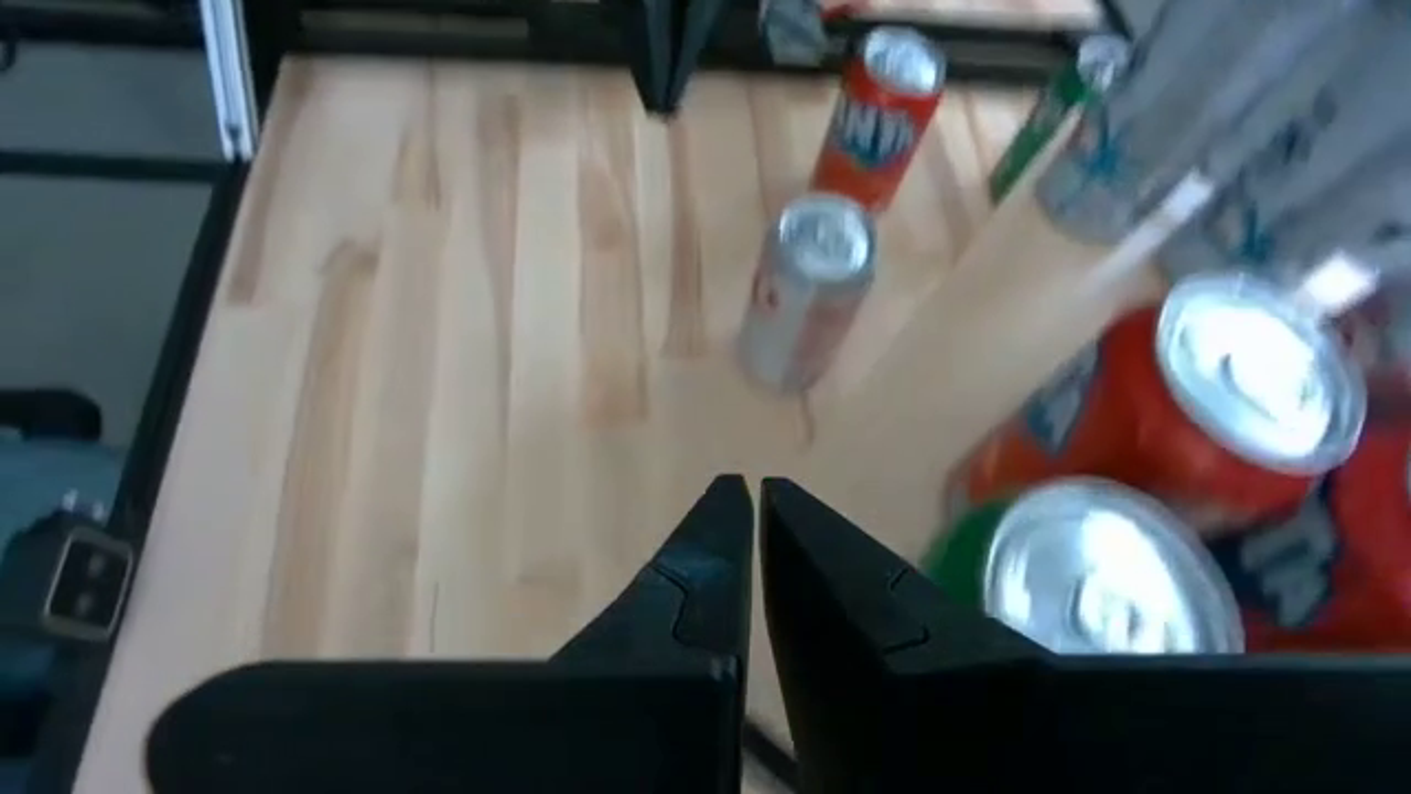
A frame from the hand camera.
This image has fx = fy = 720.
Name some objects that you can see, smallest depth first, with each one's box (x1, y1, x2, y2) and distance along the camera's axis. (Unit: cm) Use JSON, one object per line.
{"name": "green soda can", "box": [922, 479, 1243, 655], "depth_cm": 14.9}
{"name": "red soda can", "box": [948, 273, 1367, 536], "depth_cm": 17.5}
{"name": "red soda can", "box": [1210, 423, 1411, 653], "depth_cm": 18.0}
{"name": "silver soda can", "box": [1160, 11, 1411, 278], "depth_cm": 27.7}
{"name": "silver soda can", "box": [1036, 0, 1376, 245], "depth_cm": 28.2}
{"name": "silver soda can", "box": [736, 192, 875, 393], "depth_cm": 37.1}
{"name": "red soda can", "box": [809, 26, 946, 212], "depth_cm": 44.8}
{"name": "green soda can", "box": [988, 33, 1131, 203], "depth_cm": 48.2}

